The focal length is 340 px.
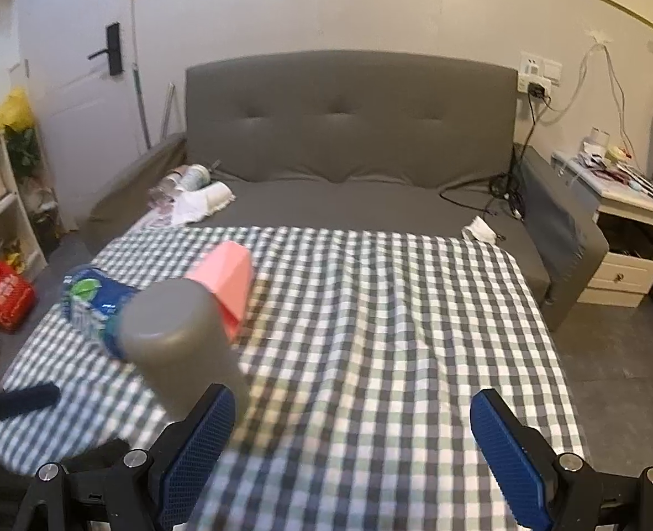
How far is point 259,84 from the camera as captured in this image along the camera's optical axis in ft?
3.382

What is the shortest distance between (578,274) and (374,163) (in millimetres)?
708

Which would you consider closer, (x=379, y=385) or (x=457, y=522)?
(x=457, y=522)

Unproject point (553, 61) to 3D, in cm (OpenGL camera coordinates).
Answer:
(78.3, 76.4, -85.8)

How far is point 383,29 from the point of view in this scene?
3.116 feet

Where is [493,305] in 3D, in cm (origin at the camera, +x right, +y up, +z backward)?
(17.3, -3.9, -32.3)

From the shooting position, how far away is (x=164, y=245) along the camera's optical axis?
44.5 cm

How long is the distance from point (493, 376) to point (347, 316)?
0.464 ft

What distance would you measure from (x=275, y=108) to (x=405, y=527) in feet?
3.796

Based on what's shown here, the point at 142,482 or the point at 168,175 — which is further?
the point at 168,175

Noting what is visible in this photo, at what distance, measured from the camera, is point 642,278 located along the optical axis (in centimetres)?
87.9

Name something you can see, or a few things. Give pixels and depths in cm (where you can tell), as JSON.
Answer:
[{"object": "grey sofa", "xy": [348, 125], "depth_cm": 104.7}, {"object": "nightstand", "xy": [631, 224]}, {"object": "checked table", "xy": [382, 367], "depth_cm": 26.9}]

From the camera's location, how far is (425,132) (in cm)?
101.1

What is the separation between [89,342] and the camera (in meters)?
0.297

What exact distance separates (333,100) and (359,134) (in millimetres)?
144

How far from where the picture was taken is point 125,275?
0.393 m

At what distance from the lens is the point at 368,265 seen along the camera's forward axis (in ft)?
1.238

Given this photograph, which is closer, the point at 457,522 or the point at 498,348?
the point at 457,522
